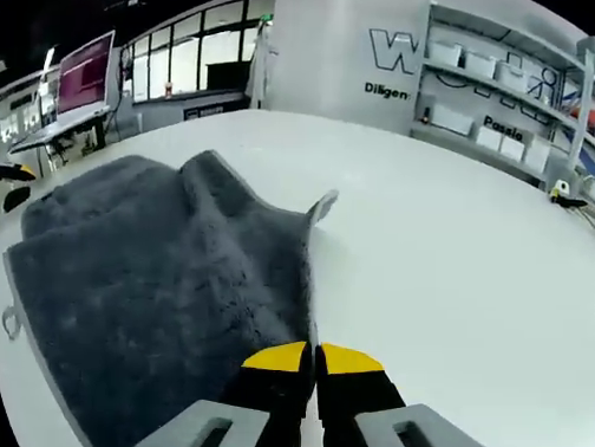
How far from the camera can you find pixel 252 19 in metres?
2.887

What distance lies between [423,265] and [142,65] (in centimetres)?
689.7

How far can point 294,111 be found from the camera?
2629mm

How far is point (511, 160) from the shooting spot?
1516 mm

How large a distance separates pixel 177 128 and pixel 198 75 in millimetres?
4139

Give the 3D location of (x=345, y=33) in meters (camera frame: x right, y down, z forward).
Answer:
(0.483, -2.018, 2.051)

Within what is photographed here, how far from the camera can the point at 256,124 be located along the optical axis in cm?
81.2

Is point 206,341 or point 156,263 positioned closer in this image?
point 206,341

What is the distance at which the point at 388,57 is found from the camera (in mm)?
2040

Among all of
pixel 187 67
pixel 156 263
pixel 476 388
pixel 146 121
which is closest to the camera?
pixel 476 388

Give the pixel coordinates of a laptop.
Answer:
[86,77]

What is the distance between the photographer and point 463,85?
1.786 metres

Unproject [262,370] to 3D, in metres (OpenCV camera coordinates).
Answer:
(-0.013, 0.054, 0.079)

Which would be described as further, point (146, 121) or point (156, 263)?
point (146, 121)

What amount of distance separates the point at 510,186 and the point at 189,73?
5.126m

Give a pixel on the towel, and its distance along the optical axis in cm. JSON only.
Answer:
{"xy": [151, 278], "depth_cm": 20.8}

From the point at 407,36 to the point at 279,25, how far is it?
4.620 ft

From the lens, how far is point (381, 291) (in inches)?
8.45

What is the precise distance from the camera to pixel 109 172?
0.408 m
